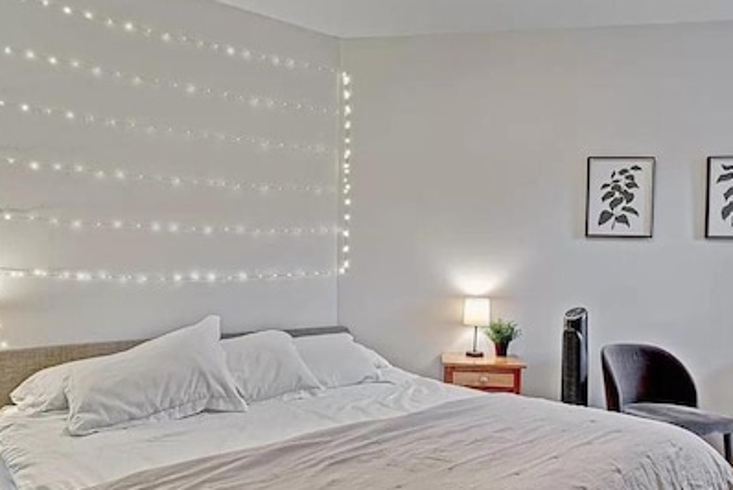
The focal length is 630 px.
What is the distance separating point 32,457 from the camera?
6.87ft

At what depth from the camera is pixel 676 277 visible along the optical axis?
3942 mm

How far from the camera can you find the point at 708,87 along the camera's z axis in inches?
154

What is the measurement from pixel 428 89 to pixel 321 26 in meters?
0.79

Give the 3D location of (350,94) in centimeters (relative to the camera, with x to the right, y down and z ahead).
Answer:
(-11, -99, 427)

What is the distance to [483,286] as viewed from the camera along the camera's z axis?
4157 millimetres

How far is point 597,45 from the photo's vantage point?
13.2ft

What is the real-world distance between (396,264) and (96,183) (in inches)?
76.2

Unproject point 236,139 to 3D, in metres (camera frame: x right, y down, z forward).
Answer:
(-0.77, -0.62, 3.75)

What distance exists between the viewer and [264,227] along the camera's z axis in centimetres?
387

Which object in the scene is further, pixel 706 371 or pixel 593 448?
pixel 706 371

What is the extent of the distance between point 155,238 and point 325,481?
199cm

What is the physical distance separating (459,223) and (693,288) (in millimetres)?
1457

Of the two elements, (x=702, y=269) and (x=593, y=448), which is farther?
(x=702, y=269)

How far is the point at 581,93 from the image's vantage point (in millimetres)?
4059

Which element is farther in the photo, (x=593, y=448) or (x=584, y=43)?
(x=584, y=43)

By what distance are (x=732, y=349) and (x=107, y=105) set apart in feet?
12.5

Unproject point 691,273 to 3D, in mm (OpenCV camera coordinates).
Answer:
(1967, 179, 3920)

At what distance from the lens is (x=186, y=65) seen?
11.6 ft

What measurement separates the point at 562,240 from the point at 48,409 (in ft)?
10.1

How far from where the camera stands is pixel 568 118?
4.08 meters
